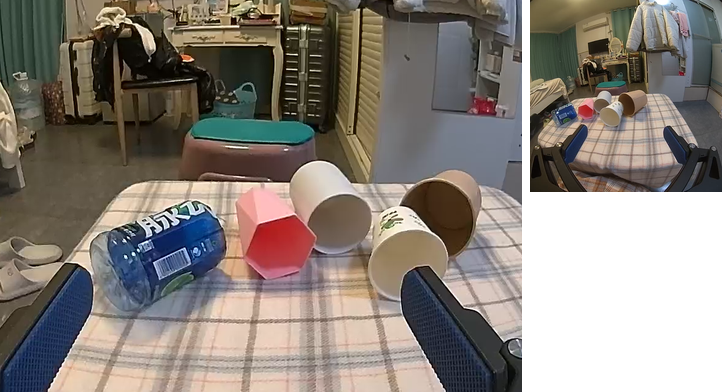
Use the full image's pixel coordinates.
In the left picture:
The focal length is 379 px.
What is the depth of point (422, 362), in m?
0.237
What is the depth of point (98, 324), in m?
0.281
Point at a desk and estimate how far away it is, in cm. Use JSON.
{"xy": [259, 354], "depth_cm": 26.0}
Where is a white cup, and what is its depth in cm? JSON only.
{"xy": [331, 206], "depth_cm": 36.6}
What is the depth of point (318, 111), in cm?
252.1
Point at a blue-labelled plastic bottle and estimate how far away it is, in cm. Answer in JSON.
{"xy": [158, 256], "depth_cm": 29.6}
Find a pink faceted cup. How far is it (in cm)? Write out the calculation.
Pixel: (273, 239)
Opposite edges: (243, 256), (294, 212)
Size in the image = √((294 - 243)² + (256 - 212)²) = 67 px
Physical size ≈ 6.1 cm
Depth = focal length · physical size / size in the image = 379 · 6.1 / 67 = 34.5 cm
